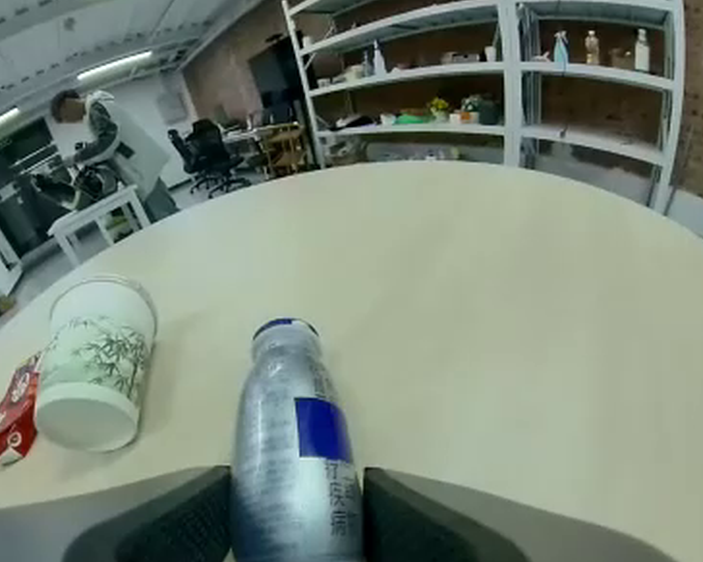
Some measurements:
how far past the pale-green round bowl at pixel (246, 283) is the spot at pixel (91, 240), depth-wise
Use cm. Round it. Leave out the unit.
Not in frame
